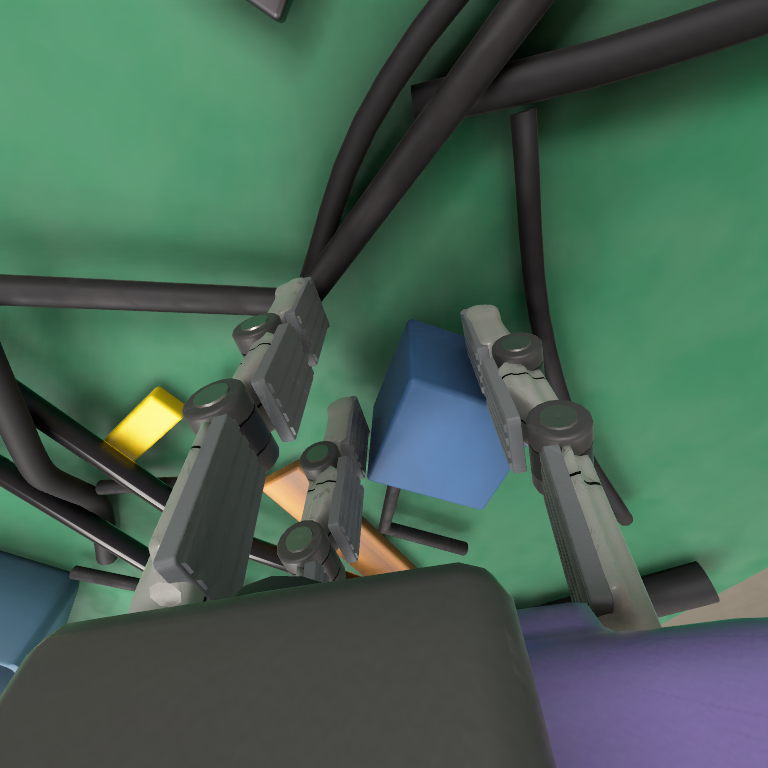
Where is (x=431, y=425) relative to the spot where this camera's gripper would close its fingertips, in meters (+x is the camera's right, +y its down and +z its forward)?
(0.009, 0.017, -0.002)

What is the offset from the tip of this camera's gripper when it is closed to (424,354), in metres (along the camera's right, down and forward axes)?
(0.007, -0.008, 0.006)

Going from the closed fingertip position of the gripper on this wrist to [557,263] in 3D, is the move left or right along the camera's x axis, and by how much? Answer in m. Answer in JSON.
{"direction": "right", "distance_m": 0.061}

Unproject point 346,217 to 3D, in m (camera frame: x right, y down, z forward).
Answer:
(-0.013, -0.057, 0.149)

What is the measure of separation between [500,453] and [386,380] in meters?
0.059

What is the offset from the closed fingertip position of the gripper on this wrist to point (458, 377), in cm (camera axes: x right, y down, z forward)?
(1.9, 0.1, 0.0)

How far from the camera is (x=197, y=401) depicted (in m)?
0.097

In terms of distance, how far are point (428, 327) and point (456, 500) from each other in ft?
0.234

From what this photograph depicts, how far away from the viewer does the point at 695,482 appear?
0.769 feet

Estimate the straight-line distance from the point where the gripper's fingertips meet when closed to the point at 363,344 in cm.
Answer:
4.5

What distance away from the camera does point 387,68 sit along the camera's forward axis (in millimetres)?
125

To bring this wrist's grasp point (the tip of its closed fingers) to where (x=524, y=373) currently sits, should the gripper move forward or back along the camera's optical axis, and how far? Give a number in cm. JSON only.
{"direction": "back", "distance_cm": 3.2}

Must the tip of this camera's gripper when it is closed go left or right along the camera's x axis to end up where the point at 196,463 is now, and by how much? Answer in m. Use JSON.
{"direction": "left", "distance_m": 0.042}

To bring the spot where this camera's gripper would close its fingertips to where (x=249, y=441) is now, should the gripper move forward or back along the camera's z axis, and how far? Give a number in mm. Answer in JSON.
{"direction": "back", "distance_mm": 55}

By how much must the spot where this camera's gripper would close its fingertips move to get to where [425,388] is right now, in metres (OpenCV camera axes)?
(0.006, 0.004, -0.010)

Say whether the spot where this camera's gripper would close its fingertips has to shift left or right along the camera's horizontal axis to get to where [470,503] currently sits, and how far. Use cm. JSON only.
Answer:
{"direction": "right", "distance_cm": 2.7}

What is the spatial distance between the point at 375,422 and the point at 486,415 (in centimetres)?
5.4

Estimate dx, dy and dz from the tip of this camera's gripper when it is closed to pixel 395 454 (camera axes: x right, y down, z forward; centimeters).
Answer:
(-0.3, 2.9, 0.6)

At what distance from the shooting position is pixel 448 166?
153 mm

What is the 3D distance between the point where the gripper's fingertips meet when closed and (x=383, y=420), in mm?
24
